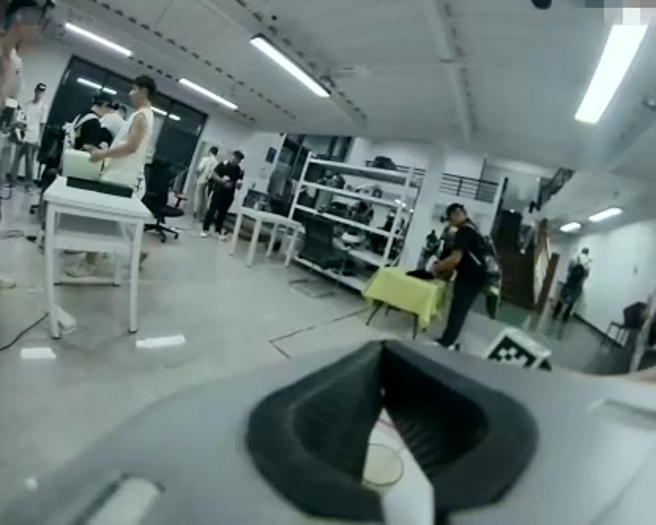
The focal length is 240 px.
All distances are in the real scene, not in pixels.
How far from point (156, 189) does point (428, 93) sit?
409.2 centimetres

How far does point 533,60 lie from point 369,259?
9.745 feet

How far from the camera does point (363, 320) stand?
2745 mm

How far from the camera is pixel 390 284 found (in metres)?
2.396

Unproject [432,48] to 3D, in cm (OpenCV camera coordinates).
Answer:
(94.8, -207.9, 159.0)

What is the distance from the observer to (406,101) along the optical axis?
2794mm

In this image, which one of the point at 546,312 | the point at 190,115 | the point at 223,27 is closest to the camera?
the point at 223,27

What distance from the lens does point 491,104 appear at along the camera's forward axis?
2056 millimetres

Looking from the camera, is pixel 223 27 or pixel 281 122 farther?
pixel 281 122

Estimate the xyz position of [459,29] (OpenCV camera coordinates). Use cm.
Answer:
(103.8, -196.1, 121.8)

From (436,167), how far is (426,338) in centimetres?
247.7

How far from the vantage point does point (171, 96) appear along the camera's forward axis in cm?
434.0

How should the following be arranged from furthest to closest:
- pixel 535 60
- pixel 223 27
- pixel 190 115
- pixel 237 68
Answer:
pixel 190 115
pixel 237 68
pixel 223 27
pixel 535 60

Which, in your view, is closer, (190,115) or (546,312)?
(546,312)

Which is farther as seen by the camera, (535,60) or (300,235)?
(300,235)

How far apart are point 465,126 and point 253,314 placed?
344.4cm

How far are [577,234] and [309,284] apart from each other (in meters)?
5.615

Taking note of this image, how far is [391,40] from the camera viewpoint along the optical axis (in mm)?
1688

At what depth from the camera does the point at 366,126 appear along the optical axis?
156.15 inches

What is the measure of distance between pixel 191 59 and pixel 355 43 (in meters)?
3.058

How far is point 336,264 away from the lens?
336.2 centimetres

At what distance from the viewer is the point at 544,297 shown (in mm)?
3660

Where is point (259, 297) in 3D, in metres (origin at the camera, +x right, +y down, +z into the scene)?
(-0.746, 0.383, 2.616)
